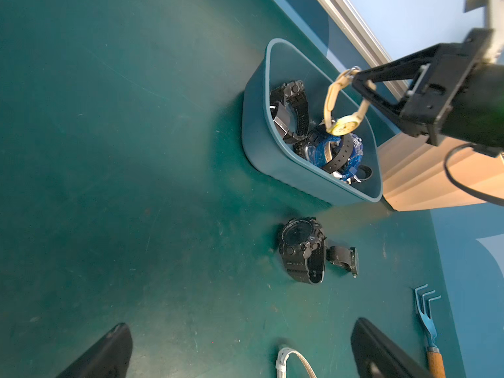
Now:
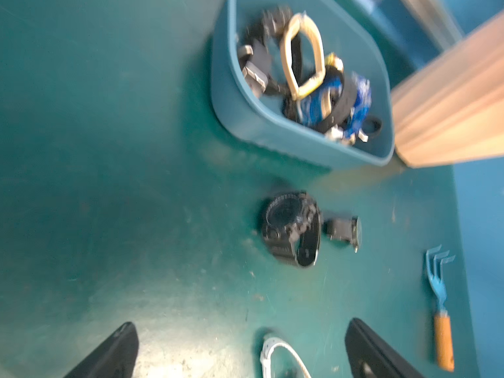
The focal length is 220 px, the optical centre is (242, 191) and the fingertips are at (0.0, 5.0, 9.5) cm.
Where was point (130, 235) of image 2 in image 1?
[177, 239]
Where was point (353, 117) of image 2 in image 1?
[349, 165]
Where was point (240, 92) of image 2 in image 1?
[271, 135]
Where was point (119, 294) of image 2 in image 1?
[166, 287]
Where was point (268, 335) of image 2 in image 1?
[282, 345]
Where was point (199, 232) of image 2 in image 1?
[228, 244]
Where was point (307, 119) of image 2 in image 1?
[313, 162]
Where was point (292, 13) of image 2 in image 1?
[304, 87]
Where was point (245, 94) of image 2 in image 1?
[275, 137]
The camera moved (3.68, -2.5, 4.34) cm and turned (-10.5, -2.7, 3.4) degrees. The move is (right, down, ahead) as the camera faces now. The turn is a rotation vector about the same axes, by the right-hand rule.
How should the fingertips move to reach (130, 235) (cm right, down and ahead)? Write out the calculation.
In image 1: (177, 239)
Lens distortion: small
Corrected for the turn = (177, 239) rotated by (10.5, 2.7, -3.4) degrees = (191, 201)
Shift in x = 191 - 130 = 61 px
Pixels from centre = 191 - 242 = -51 px
Depth = (focal length * move right - pixels from centre * move ahead) / shift = (220 * 3.68 - (-51) * 4.34) / 61 = (809.6 - (-221.34)) / 61 = 1030.94 / 61 = 16.9 cm
Right of the camera: about -8.5 cm
Down from the camera: about 3.1 cm
Offset = (right, down, depth) - fingertips = (-8.5, 3.1, 16.9) - (0.0, 5.0, 9.5) = (-8.5, -1.9, 7.4) cm
Would the fingertips close on that exact spot? no
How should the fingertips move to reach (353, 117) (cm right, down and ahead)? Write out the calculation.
In image 1: (349, 165)
Lens distortion: small
Corrected for the turn = (349, 165) rotated by (10.5, 2.7, -3.4) degrees = (364, 114)
Shift in x = 364 - 353 = 11 px
Pixels from centre = 364 - 242 = 122 px
Depth = (focal length * move right - pixels from centre * move ahead) / shift = (220 * 3.68 - 122 * 4.34) / 11 = (809.6 - 529.48) / 11 = 280.12 / 11 = 25.5 cm
Right of the camera: about 13.0 cm
Down from the camera: about -8.1 cm
Offset = (right, down, depth) - fingertips = (13.0, -8.1, 25.5) - (0.0, 5.0, 9.5) = (13.0, -13.1, 16.0) cm
Would the fingertips close on that exact spot? no
